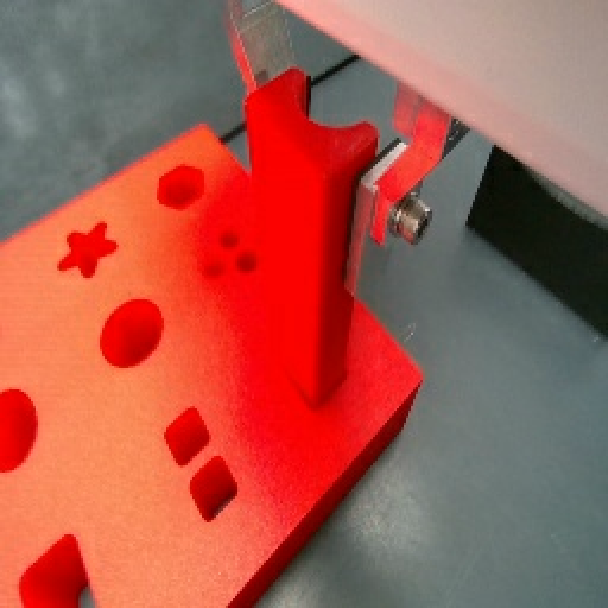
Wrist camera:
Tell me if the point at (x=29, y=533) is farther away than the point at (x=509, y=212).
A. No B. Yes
A. No
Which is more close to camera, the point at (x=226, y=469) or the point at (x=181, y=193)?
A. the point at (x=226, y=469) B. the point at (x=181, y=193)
A. the point at (x=226, y=469)
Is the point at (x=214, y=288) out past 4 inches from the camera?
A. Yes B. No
A. Yes
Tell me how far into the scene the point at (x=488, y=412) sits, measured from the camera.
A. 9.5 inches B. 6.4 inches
A. 9.5 inches
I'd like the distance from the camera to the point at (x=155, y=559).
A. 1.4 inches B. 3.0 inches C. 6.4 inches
C. 6.4 inches
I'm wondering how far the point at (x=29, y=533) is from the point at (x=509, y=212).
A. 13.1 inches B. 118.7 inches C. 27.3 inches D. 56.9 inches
A. 13.1 inches
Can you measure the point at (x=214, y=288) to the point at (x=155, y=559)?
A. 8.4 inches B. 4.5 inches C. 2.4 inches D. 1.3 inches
B. 4.5 inches
